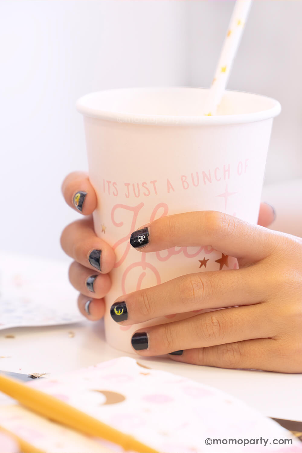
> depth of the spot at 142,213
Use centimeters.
Around 27.8 cm.
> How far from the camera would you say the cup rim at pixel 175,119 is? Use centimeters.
Around 25.7 cm.
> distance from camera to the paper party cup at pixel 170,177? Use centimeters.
Maybe 26.8 cm.
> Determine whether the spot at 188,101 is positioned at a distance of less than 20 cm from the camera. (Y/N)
N
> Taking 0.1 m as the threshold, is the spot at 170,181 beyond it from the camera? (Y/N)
Y
